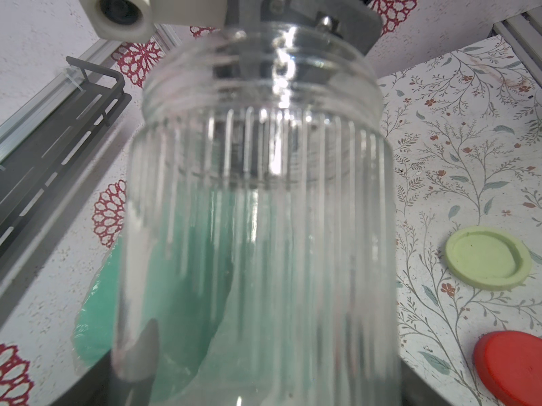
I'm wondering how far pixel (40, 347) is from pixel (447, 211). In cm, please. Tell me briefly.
The 3D distance between pixel (447, 211) and pixel (40, 347) comes to 68.4cm.
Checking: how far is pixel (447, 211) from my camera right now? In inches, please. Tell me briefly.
The estimated depth of pixel (447, 211) from the camera is 15.1in.
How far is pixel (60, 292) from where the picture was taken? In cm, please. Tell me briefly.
In camera coordinates, pixel (60, 292) has a depth of 37.3cm.
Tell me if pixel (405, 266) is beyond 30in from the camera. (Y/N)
N
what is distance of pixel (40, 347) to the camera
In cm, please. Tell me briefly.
Seen from the camera, pixel (40, 347) lies at a depth of 34.0cm.
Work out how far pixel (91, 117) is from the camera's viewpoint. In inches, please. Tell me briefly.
The camera is separated from pixel (91, 117) by 15.2in.
